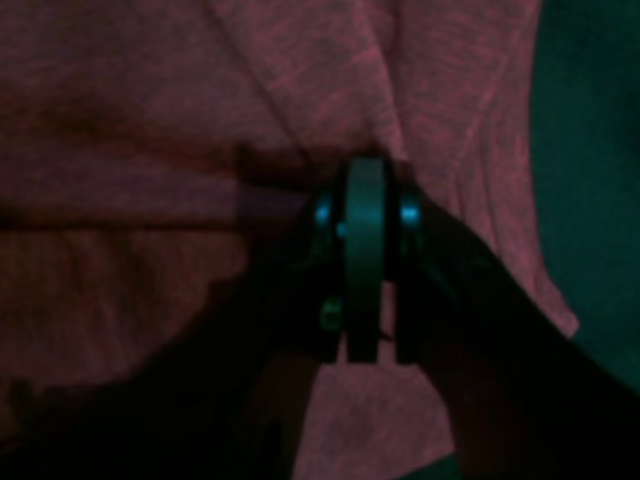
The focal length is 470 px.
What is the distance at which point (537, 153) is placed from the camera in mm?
134

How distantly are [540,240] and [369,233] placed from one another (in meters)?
0.082

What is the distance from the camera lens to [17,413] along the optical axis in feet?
0.443

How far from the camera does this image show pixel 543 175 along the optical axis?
13.7 centimetres

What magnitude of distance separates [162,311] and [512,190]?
0.351ft

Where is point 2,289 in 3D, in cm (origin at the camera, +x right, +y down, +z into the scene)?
(-7.9, 1.2, 12.8)

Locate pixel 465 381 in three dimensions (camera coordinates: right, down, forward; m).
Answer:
(0.023, 0.022, 0.071)

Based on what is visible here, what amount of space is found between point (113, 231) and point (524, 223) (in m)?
0.119

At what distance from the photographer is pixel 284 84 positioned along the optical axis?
117mm

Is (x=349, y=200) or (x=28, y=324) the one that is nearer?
(x=349, y=200)

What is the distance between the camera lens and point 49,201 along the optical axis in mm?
125

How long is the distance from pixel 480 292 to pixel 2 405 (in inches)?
5.11

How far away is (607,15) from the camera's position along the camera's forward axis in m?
0.122

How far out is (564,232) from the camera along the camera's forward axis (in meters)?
0.144

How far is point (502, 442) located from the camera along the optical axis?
0.060 meters

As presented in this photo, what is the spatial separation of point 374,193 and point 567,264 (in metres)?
0.092

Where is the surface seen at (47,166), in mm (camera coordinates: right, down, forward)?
(-65, -18, 122)

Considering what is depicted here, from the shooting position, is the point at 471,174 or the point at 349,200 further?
the point at 471,174

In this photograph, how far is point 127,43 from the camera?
11.4 centimetres

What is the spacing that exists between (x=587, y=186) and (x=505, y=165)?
0.098ft
